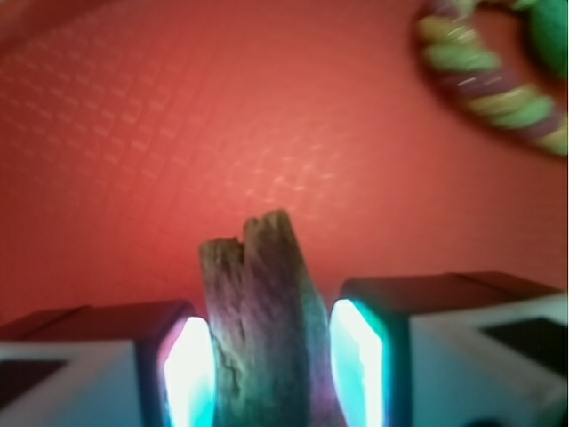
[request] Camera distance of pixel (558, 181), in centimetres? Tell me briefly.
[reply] Around 11 cm.
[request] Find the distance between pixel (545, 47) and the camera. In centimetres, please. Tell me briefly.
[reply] About 10 cm from the camera.
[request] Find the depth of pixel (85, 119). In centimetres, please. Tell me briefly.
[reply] About 10 cm from the camera.
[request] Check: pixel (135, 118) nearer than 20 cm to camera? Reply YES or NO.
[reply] YES
